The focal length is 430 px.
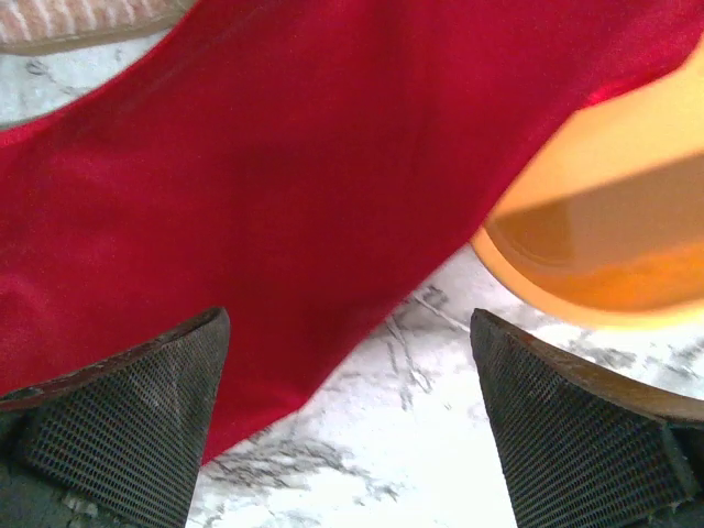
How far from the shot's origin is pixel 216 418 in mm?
193

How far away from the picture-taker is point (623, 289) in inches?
6.23

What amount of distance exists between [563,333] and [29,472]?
18.7 centimetres

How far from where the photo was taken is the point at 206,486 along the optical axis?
212 millimetres

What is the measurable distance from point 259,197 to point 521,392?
11.7 cm

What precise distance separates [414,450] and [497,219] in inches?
4.34

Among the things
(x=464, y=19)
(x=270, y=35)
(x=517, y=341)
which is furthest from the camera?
(x=270, y=35)

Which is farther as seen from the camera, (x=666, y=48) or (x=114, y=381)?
(x=666, y=48)

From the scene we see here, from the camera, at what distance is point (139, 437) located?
0.092 metres

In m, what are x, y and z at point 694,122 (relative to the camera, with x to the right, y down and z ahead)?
(0.143, -0.060, 0.178)

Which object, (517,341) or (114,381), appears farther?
(517,341)

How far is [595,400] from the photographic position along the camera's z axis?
73 mm

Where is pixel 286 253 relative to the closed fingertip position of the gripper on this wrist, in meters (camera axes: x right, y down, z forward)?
(-0.019, -0.023, 0.018)

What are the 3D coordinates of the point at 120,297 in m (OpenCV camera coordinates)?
(-0.107, 0.015, 0.199)

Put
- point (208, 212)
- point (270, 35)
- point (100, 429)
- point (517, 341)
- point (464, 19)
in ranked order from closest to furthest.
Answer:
point (100, 429) < point (517, 341) < point (464, 19) < point (270, 35) < point (208, 212)

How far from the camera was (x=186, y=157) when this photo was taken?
7.07 inches

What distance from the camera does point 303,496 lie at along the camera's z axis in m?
0.203

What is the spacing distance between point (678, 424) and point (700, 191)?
166 mm

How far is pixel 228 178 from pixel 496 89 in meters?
0.106

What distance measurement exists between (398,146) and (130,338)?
152 millimetres

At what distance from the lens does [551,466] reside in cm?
8.9

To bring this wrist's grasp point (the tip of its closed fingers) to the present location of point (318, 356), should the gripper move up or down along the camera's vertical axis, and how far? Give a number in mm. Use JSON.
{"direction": "down", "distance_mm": 19}

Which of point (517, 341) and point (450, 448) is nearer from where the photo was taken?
point (517, 341)

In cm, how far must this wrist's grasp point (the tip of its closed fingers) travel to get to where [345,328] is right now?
1.6

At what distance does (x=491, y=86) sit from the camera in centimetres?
12.6

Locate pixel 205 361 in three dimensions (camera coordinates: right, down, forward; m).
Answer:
(-0.044, 0.029, 0.130)

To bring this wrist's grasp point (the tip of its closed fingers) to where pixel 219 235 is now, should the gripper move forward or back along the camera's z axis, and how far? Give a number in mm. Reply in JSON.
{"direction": "forward", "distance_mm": 32}
